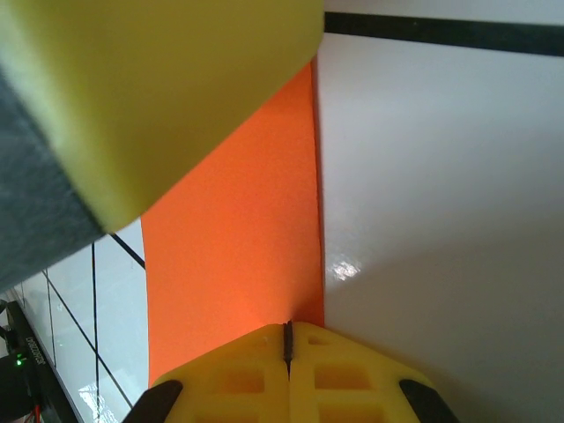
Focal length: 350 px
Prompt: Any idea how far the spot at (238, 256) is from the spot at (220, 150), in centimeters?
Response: roughly 3.2 centimeters

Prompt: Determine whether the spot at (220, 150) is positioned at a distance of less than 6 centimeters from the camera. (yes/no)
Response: no

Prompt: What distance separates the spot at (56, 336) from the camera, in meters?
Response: roughly 0.298 meters

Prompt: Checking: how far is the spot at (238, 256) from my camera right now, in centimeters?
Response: roughly 10.6 centimeters

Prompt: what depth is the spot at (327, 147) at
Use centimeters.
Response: roughly 7.9 centimeters

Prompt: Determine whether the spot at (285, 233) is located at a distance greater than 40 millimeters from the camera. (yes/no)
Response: yes

